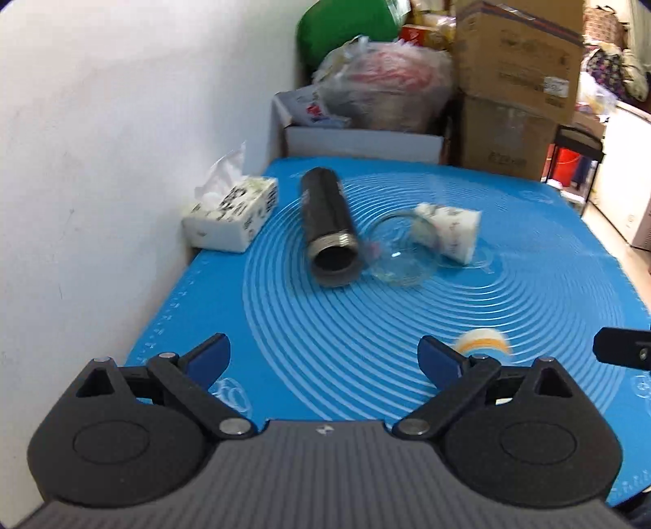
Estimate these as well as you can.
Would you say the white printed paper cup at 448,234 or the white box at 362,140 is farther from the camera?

Between the white printed paper cup at 448,234 and the white box at 362,140, the more distant from the lens is the white box.

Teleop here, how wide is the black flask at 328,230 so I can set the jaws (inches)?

From the image, the width of the black flask at 328,230 is estimated at 2.2 in.

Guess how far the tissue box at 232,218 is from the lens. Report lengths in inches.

Seen from the camera, the tissue box at 232,218 lies at a depth of 14.1 in.

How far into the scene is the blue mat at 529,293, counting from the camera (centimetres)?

In camera coordinates, the blue mat at 529,293 has a depth of 31.3 cm.

